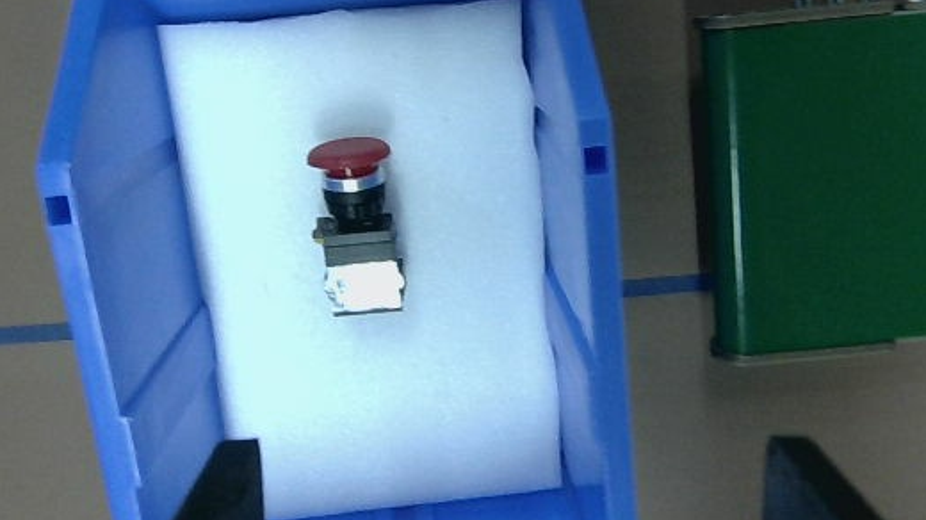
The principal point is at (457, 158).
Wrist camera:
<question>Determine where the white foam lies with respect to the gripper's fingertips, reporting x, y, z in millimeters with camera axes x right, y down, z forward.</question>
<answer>[-28, 69, 265]</answer>
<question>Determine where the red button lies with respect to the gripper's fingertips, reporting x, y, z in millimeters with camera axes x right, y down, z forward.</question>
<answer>[-59, -59, 203]</answer>
